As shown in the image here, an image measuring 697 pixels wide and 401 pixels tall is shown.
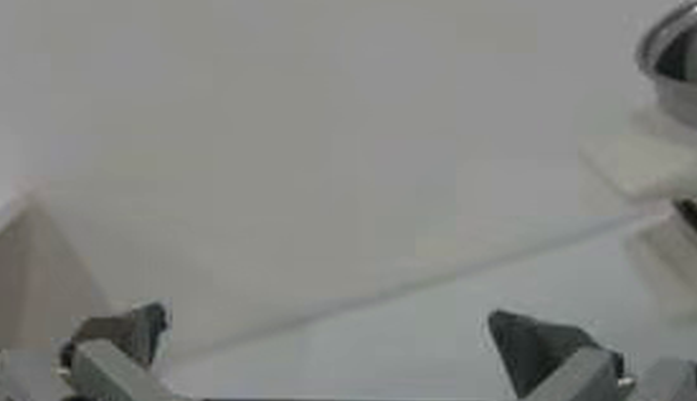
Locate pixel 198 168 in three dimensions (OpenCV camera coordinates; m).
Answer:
(-0.136, -0.029, 0.752)

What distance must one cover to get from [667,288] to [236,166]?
17.25 inches

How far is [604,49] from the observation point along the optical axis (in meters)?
0.701

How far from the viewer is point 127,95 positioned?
2.406ft

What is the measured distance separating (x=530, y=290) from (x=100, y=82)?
1.352ft

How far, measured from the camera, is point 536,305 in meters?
0.677

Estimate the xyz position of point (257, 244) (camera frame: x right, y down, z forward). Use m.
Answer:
(-0.085, 0.039, 0.773)

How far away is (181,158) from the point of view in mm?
750

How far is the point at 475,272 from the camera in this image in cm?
76.0

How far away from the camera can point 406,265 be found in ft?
2.533

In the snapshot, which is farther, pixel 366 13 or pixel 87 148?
pixel 87 148

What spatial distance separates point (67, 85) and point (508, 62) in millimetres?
390

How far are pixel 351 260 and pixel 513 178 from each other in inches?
6.40

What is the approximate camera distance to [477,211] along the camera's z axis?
0.752m

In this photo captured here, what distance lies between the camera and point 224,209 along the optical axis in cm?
76.4

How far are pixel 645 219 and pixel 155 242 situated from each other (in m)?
0.436

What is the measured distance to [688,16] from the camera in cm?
45.4

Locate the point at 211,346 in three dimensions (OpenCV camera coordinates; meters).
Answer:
(-0.132, 0.137, 0.806)

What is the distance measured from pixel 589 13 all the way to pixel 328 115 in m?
0.235
